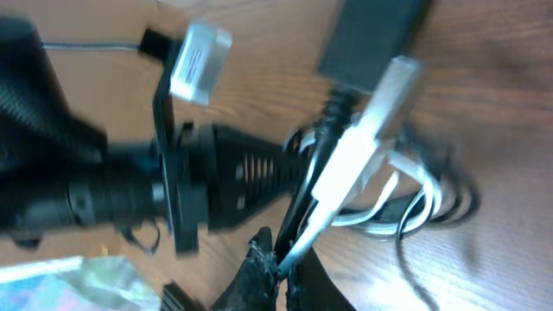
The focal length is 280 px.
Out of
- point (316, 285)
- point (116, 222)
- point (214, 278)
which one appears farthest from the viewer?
point (214, 278)

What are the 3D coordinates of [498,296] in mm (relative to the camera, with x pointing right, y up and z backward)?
(189, -120, -234)

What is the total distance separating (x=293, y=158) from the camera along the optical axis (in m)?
0.203

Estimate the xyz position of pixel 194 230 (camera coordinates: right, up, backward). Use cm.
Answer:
(-4.6, -4.4, -16.2)

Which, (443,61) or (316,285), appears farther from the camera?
(443,61)

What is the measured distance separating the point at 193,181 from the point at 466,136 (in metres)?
0.250

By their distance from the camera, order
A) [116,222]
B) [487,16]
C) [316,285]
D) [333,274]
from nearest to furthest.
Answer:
[316,285], [116,222], [487,16], [333,274]

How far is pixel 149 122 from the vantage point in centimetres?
80.6

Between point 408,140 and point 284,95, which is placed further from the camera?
point 284,95

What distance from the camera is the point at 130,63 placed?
837mm

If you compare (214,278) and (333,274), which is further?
(214,278)

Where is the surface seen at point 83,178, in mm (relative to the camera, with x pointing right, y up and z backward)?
(-109, -14, -159)

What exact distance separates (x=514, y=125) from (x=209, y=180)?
0.842 ft

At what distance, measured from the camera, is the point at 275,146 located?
200mm

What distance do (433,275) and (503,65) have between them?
20.3cm

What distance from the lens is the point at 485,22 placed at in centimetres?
25.9

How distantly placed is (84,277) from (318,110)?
885mm

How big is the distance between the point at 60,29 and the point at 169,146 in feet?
2.621

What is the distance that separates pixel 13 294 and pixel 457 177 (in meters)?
1.028

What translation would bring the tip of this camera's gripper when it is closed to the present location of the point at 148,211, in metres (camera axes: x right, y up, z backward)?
(-0.077, 0.000, -0.076)

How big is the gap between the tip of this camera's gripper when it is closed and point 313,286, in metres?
0.037

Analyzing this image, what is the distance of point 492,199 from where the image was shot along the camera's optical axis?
0.243 meters

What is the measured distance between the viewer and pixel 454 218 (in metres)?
0.261

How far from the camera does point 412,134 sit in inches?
11.62

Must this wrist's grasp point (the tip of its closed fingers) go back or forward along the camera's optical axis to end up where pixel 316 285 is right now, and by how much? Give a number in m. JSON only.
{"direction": "back", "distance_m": 0.036}

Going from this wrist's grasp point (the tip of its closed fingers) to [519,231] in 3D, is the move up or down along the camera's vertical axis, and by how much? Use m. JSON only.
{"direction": "down", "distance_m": 0.029}

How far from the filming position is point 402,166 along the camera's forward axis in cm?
30.0
